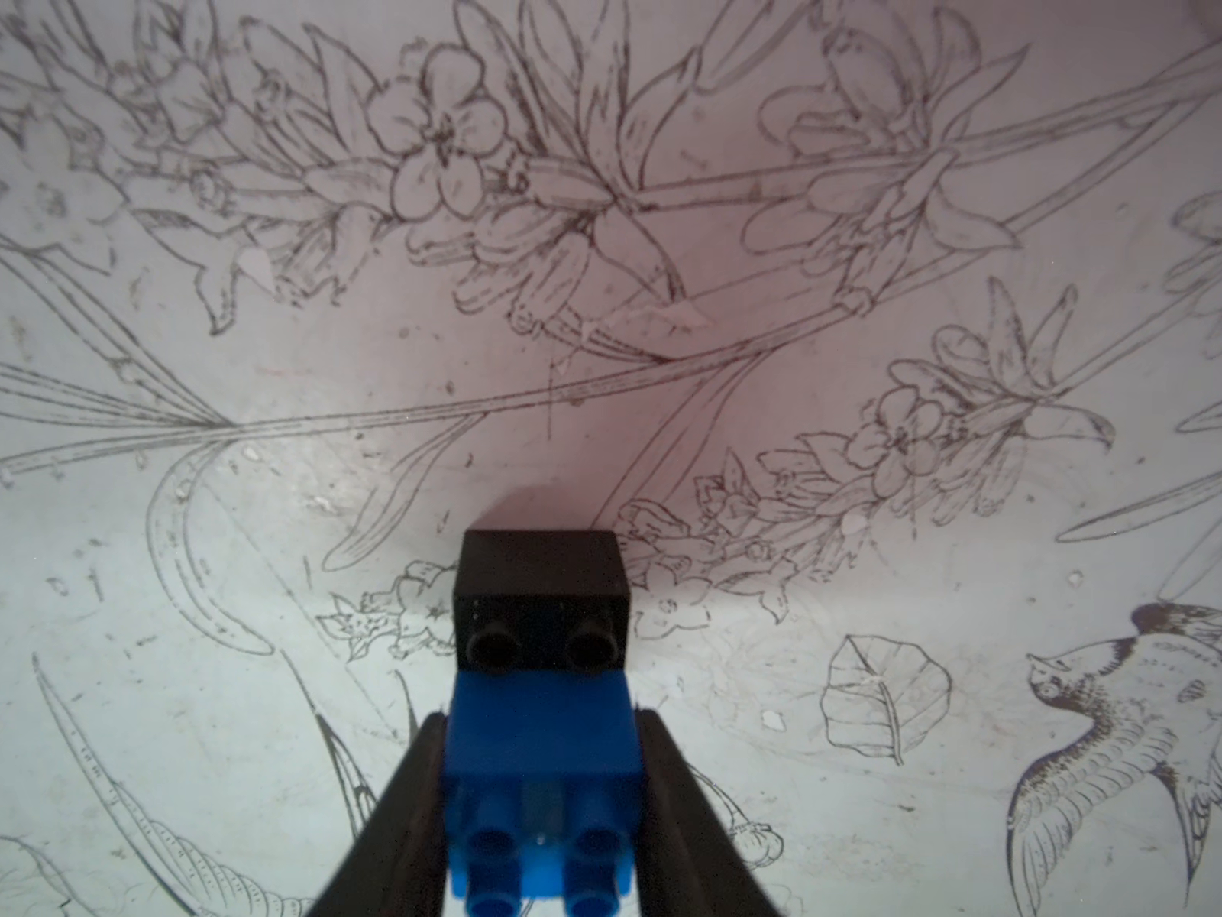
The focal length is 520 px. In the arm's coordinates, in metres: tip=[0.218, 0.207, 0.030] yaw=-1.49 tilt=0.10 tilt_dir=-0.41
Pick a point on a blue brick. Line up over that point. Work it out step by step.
Blue brick: pixel (539, 763)
Where the gripper would land: (544, 742)
Offset right in the image ≈ -0.002 m
Offset up in the image ≈ 0.010 m, after correcting for the viewing angle (in raw pixels, the point is below the landing spot)
Image right, in the arm's axes = (cos(yaw), sin(yaw)) = (cos(-1.49), sin(-1.49)) = (0.081, -0.997)
Image up, in the arm's axes = (-sin(yaw), cos(yaw)) = (0.997, 0.081)
Move = offset right · image right + offset up · image up = -0.002 · (0.081, -0.997) + 0.010 · (0.997, 0.081) = (0.010, 0.003) m
Target = tip + move = (0.218, 0.207) + (0.010, 0.003) = (0.228, 0.210) m
Length of the move = √(0.010² + 0.003²) = 0.010 m
Lined up already (within 0.02 m)? 0.010 < 0.02, so yes
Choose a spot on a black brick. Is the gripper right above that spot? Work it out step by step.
Black brick: pixel (542, 591)
Where the gripper would land: (544, 742)
Offset right in the image ≈ -0.001 m
Offset up in the image ≈ 0.026 m
Image right, in the arm's axes = (cos(yaw), sin(yaw)) = (cos(-1.49), sin(-1.49)) = (0.081, -0.997)
Image up, in the arm's axes = (-sin(yaw), cos(yaw)) = (0.997, 0.081)
Move = offset right · image right + offset up · image up = -0.001 · (0.081, -0.997) + 0.026 · (0.997, 0.081) = (0.026, 0.003) m
Target = tip + move = (0.218, 0.207) + (0.026, 0.003) = (0.244, 0.210) m
Length of the move = √(0.026² + 0.003²) = 0.026 m
Lined up (within 0.02 m)? 0.026 ≥ 0.02, so no
